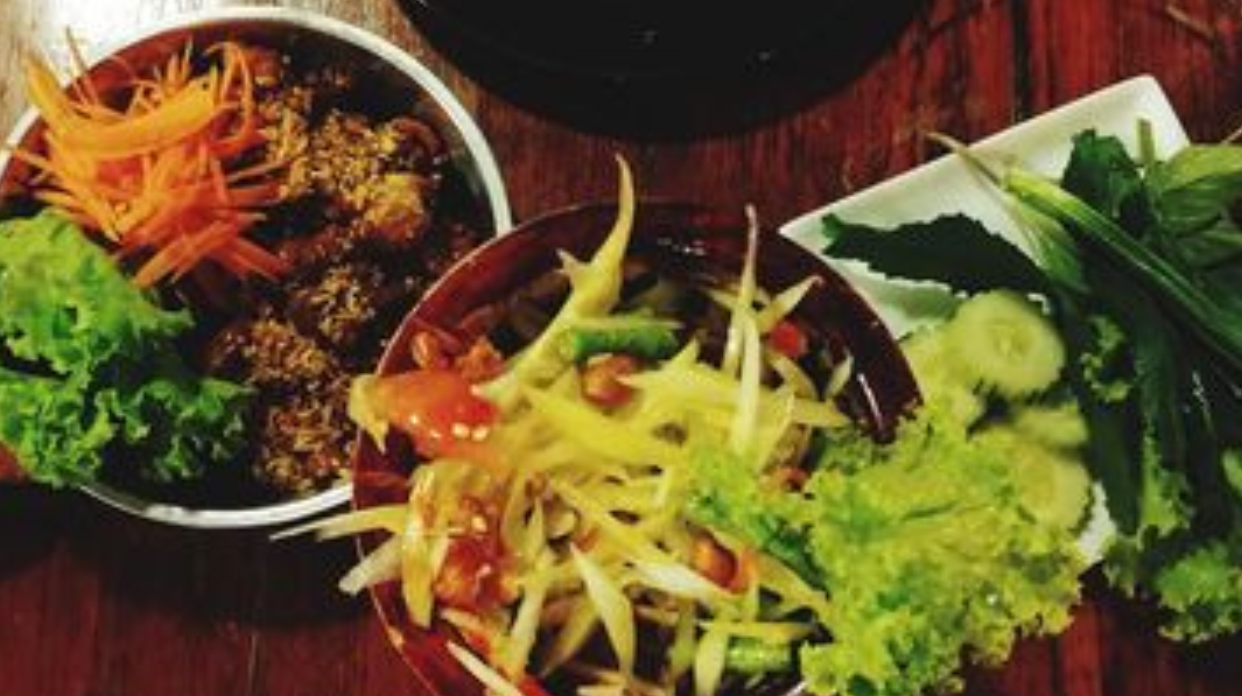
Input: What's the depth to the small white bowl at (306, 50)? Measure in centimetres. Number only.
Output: 84.1
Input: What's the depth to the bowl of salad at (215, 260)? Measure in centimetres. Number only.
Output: 81.9
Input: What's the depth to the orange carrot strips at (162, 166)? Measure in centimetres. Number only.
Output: 80.3
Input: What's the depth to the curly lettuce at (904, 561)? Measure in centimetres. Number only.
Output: 68.6
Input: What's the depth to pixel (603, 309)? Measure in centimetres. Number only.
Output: 77.3
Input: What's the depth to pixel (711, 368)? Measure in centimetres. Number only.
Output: 77.6
